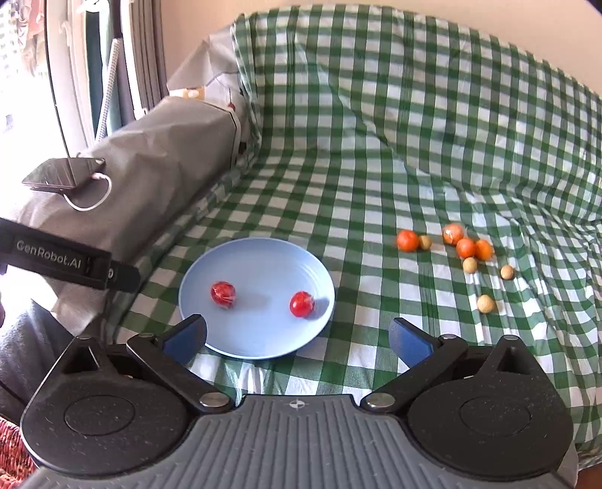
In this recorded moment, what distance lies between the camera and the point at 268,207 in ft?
1.711

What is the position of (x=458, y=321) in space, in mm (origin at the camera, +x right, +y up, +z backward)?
(224, -97, -340)

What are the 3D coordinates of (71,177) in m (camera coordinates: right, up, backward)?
(-0.307, 0.101, -0.278)

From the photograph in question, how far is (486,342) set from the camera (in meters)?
0.309

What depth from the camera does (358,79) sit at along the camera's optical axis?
57.4 centimetres

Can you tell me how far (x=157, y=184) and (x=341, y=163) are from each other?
410mm

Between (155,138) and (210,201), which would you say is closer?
(155,138)

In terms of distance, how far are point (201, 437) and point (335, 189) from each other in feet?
1.850

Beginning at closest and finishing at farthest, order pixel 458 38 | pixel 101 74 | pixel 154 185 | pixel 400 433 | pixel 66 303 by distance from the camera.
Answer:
pixel 400 433
pixel 66 303
pixel 154 185
pixel 458 38
pixel 101 74

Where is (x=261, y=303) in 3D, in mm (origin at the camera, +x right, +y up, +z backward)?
(-48, -65, -355)

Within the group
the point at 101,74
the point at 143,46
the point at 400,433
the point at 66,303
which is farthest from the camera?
the point at 143,46

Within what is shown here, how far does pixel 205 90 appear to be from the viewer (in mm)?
625

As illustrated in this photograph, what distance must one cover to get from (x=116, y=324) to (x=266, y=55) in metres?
0.682

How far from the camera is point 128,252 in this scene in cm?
34.4

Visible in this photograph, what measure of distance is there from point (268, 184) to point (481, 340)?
19.31 inches

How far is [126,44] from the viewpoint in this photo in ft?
1.773

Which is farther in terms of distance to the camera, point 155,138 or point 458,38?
point 458,38

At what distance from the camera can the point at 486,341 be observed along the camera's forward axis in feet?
1.019

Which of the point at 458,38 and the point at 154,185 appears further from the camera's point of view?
the point at 458,38

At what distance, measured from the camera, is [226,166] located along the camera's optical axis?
1.895 feet

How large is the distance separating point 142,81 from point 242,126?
0.465m

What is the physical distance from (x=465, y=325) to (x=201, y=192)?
1.655 ft

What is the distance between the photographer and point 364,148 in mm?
603
